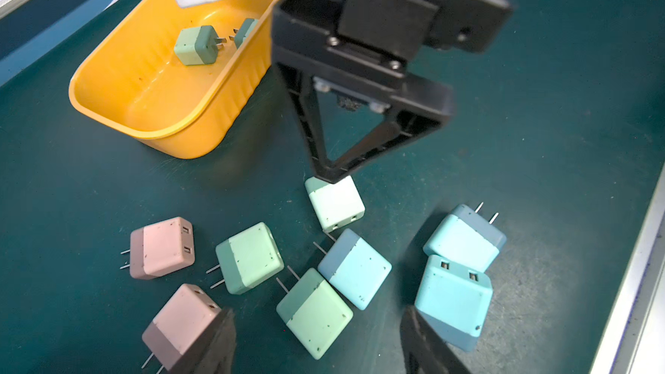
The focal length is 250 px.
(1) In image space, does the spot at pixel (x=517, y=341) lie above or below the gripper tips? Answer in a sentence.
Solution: In the picture, the spot at pixel (x=517, y=341) is below the gripper tips.
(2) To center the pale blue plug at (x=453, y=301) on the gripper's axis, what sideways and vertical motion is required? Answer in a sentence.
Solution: To line the gripper up with the pale blue plug at (x=453, y=301) in its own frame, it should move 3.5 inches to the right and 2.4 inches down.
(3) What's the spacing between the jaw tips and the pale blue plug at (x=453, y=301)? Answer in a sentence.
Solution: Right now, the pale blue plug at (x=453, y=301) is 4.6 inches from the gripper tips.
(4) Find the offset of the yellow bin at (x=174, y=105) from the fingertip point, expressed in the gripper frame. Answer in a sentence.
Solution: Measured from the fingertips in the gripper frame, the yellow bin lies 6.6 inches to the left, 0.4 inches up and 9.1 inches forward.
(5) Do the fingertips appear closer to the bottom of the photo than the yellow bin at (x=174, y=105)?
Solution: Yes.
